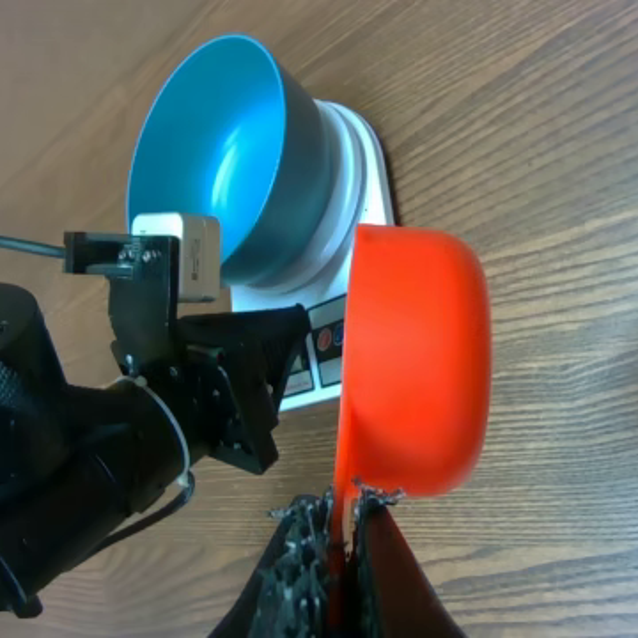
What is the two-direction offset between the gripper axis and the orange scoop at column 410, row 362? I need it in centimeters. right 1.0 centimetres; up 2.4 centimetres
